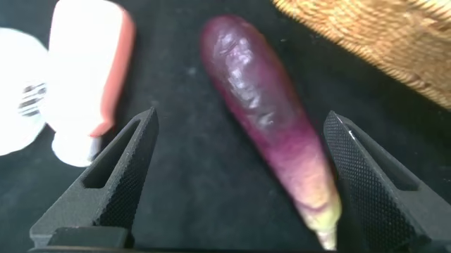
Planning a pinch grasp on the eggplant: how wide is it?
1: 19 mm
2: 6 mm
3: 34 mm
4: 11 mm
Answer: 3
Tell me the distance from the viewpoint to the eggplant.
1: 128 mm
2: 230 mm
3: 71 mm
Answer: 1
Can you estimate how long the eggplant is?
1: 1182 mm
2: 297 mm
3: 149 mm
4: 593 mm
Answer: 3
